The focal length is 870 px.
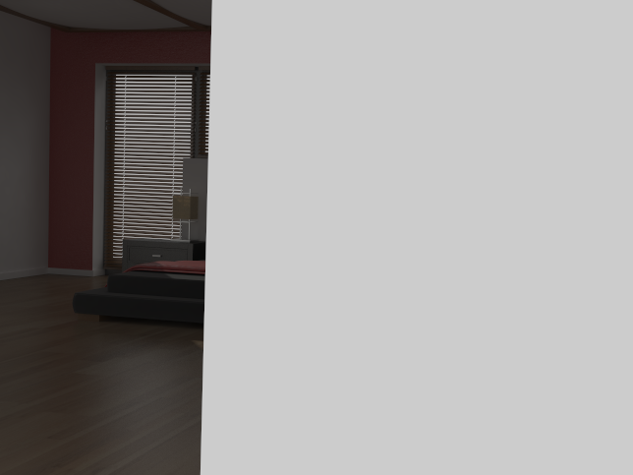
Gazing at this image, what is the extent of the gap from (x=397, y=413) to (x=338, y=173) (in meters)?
0.40

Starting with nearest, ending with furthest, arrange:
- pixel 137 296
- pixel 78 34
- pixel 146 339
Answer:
pixel 146 339, pixel 137 296, pixel 78 34

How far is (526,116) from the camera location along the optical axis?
4.40 feet

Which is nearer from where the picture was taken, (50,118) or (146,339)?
(146,339)

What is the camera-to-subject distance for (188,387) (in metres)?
4.07

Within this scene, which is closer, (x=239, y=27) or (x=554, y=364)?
(x=554, y=364)

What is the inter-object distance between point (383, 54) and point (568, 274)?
0.45 metres

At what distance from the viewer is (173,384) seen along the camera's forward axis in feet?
13.6

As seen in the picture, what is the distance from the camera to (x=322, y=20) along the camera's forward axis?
4.68 ft

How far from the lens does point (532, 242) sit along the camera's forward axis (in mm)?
1346

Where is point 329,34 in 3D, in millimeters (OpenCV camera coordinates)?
(22, -328, 1424)

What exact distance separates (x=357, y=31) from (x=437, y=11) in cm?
13

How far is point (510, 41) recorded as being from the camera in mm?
1342

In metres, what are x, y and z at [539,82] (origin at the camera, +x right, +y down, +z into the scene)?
(0.34, -0.24, 1.33)

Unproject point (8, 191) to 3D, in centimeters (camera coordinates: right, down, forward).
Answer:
(-287, -43, 827)

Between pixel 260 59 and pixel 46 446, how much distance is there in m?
2.12

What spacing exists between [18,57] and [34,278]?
82.0 inches

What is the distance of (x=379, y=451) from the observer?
1.43 meters

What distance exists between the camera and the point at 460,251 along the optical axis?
1.38m

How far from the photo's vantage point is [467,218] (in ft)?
4.50

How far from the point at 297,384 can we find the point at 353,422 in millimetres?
114

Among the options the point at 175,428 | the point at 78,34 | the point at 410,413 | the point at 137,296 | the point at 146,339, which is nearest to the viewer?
the point at 410,413

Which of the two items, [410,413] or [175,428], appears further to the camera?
[175,428]
